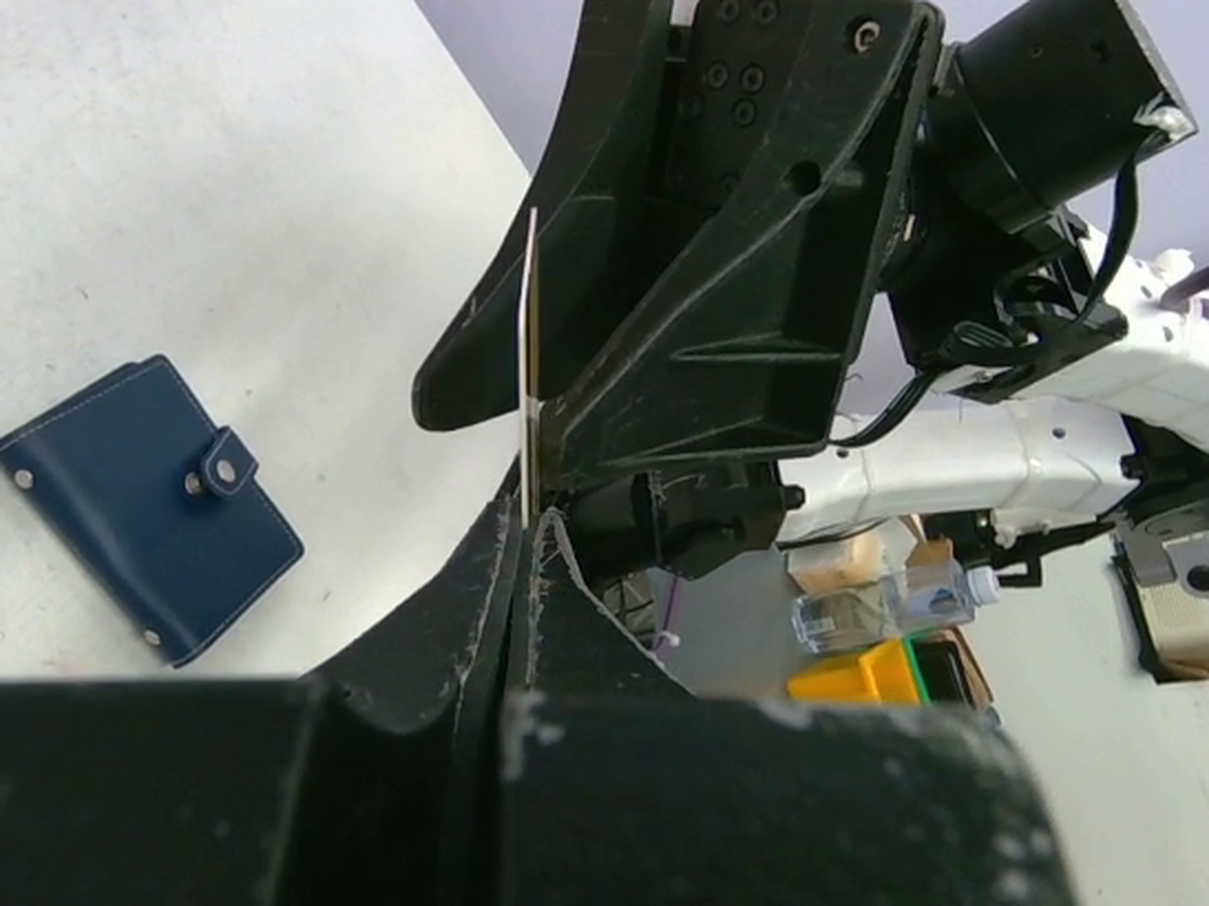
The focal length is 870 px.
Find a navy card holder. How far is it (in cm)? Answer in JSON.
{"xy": [146, 489], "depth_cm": 32.9}
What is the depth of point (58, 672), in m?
0.297
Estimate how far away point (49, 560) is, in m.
0.308
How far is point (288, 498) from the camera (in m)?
0.402
